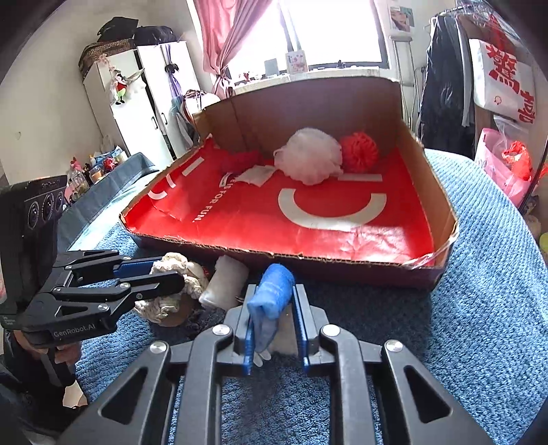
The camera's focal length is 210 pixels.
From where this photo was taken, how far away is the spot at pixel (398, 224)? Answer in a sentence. The depth is 0.184 m.
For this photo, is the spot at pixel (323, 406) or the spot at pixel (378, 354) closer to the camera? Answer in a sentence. The spot at pixel (378, 354) is nearer the lens.
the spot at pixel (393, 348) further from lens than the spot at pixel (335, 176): no
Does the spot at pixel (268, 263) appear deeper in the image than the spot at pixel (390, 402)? yes
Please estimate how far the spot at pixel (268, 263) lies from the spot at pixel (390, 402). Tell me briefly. Best guess: 0.123 m.
